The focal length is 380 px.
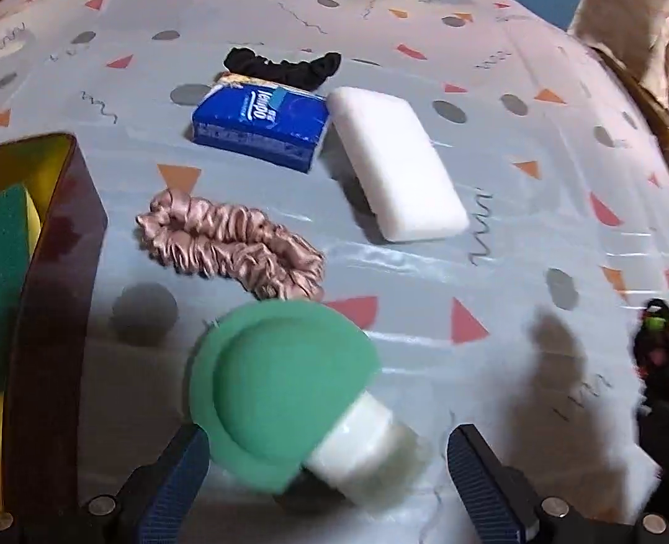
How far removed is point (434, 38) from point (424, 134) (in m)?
0.26

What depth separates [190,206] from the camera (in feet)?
0.53

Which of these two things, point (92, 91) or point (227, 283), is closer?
point (227, 283)

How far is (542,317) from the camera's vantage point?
0.20 m

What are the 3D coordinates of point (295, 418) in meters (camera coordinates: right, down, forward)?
(-0.013, 0.048, 0.118)

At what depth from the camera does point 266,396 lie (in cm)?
12.0

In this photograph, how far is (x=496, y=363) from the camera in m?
0.18

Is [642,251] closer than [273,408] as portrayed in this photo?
No

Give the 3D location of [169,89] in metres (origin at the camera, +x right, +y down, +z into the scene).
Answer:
(-0.116, -0.136, 0.235)

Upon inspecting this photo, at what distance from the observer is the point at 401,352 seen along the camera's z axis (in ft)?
0.56

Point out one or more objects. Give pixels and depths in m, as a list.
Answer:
- tray (53,287): 0.108 m
- green puff (283,389): 0.121 m

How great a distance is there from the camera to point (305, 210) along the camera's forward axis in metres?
0.20

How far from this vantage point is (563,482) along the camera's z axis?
0.15 meters

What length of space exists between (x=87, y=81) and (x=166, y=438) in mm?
280

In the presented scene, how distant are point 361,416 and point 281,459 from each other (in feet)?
0.10

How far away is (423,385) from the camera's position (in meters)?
0.16

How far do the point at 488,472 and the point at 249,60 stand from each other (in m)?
0.26

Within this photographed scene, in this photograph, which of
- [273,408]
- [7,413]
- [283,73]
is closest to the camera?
[7,413]
